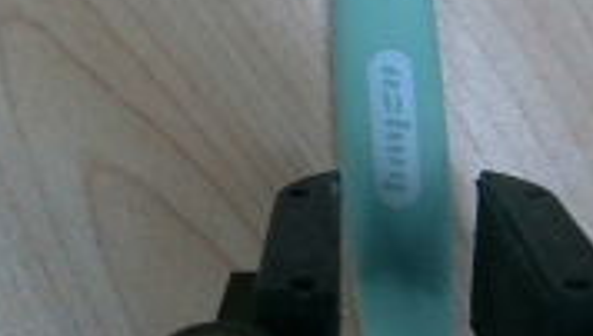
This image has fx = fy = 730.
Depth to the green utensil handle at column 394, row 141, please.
9.5 cm
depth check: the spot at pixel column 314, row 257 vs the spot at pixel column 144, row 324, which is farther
The spot at pixel column 144, row 324
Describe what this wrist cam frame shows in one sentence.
A teal-green strip with a pale rounded label lies on a light wood-grain surface, with dark gripper fingers on either side of it.
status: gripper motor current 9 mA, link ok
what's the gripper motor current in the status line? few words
9 mA
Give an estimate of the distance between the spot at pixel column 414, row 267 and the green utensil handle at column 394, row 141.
1.7 cm
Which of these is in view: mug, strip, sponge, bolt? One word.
Strip
